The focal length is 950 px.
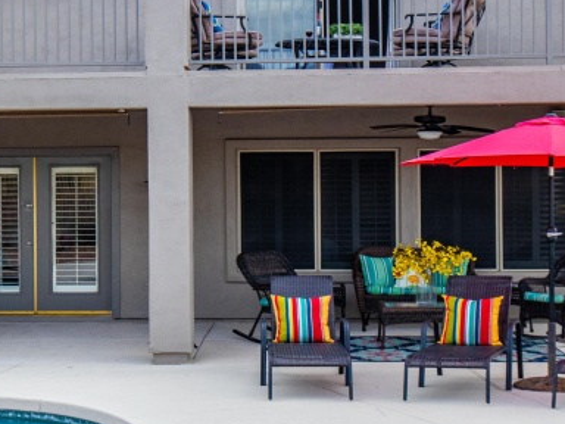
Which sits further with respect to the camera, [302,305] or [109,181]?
[109,181]

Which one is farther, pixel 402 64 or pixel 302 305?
pixel 402 64

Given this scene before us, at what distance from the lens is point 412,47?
37.2ft

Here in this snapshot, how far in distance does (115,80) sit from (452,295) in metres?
3.95

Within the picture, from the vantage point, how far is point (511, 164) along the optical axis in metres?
9.49

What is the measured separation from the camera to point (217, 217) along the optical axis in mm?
12604

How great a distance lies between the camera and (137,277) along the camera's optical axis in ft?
41.2

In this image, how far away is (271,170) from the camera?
12.7m

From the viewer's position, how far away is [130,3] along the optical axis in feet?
40.0

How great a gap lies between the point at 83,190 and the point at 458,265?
5034mm

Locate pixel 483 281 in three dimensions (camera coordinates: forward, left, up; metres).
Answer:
(8.56, -1.78, -0.62)

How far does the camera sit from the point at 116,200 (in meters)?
12.5

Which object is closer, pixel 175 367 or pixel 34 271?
pixel 175 367

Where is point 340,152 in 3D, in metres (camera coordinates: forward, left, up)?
(12.68, -0.77, 0.79)

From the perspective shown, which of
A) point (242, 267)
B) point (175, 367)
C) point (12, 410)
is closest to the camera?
point (12, 410)

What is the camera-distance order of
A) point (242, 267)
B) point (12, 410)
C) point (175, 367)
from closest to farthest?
1. point (12, 410)
2. point (175, 367)
3. point (242, 267)

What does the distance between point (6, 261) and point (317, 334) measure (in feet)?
18.8

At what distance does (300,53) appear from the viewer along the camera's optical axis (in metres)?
11.5

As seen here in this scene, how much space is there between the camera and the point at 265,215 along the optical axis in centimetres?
1266

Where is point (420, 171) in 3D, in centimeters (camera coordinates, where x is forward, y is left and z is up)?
(1270, -182, 54)

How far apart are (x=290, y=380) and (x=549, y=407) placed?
90.7 inches

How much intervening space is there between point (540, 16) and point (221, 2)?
409cm

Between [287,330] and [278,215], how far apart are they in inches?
165
